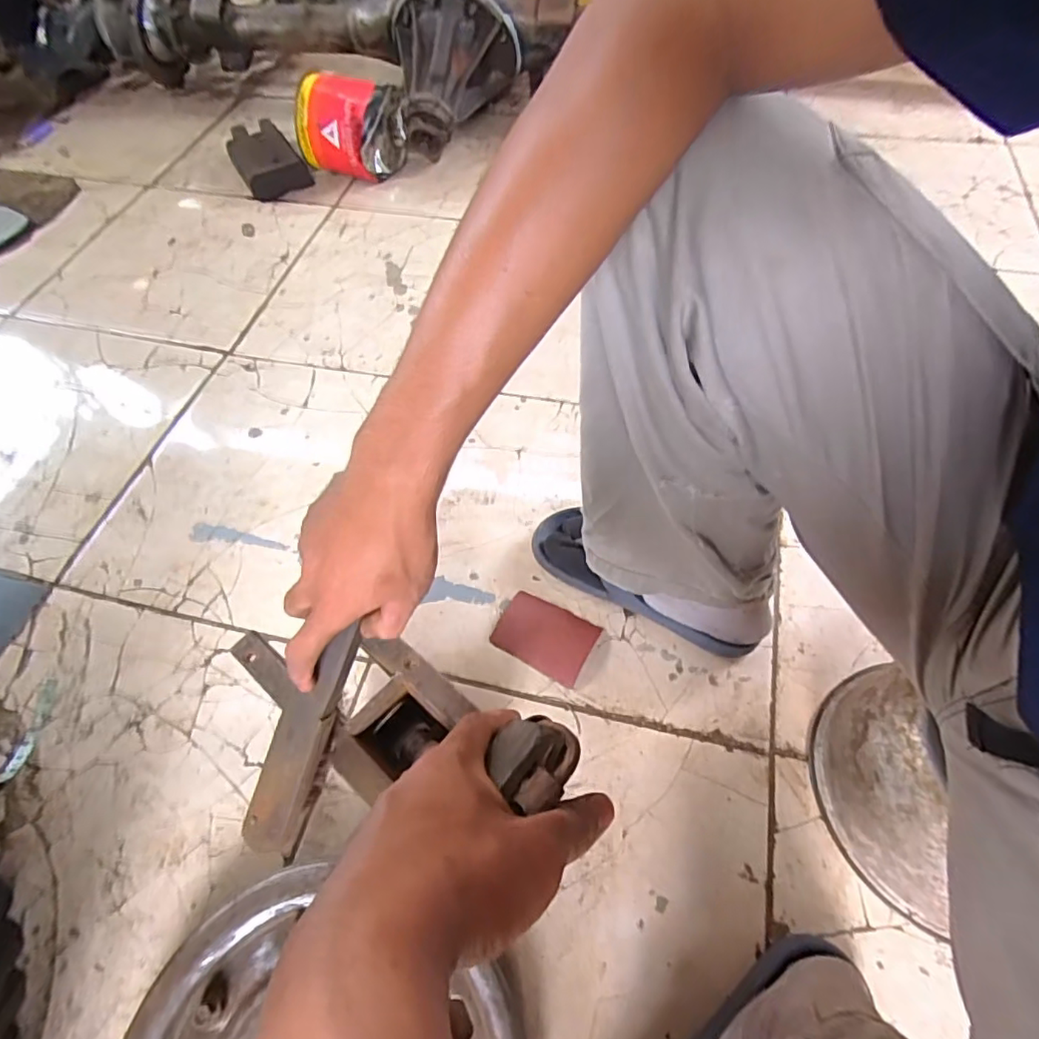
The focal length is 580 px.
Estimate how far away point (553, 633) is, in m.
0.62
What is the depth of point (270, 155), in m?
1.09
